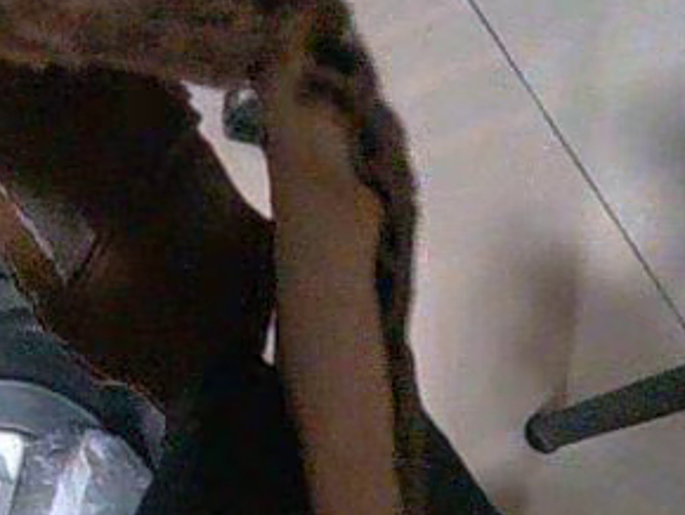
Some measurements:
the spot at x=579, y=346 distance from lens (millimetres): 715
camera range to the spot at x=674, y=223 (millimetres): 764
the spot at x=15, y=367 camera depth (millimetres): 574
